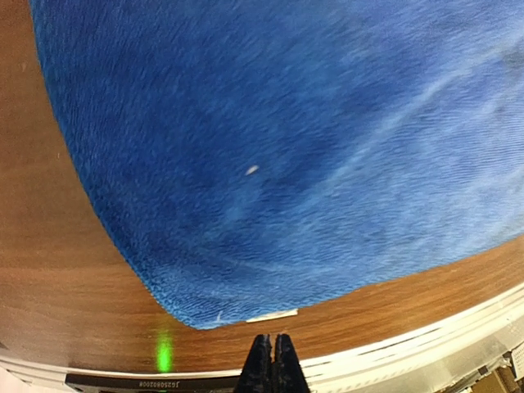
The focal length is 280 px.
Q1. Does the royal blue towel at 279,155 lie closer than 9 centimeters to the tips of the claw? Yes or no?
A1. yes

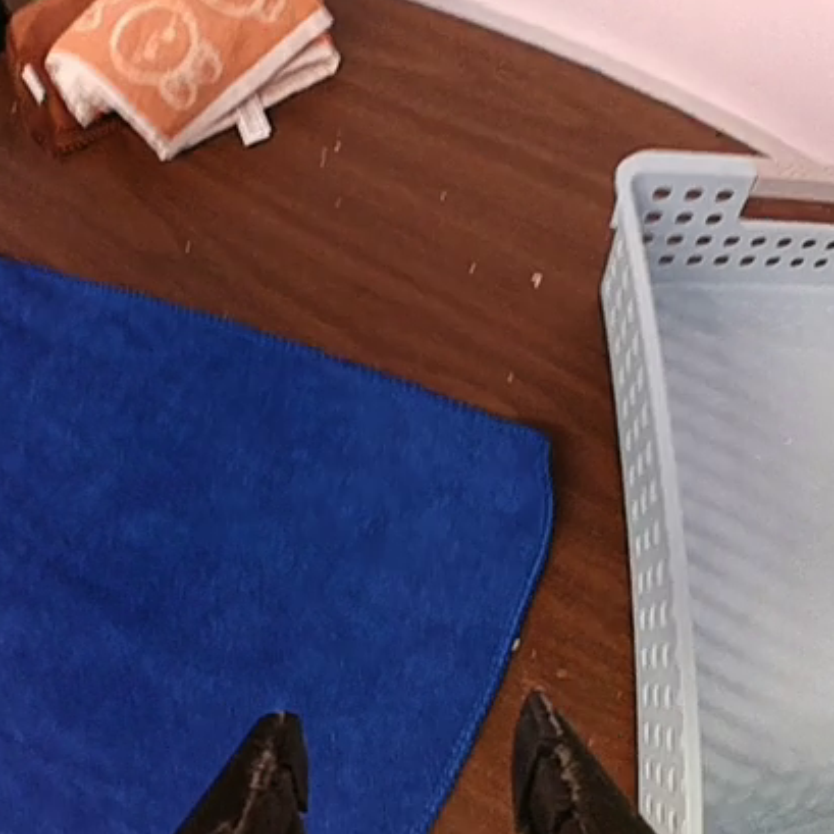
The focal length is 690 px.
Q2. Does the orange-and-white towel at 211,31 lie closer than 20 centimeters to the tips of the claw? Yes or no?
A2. no

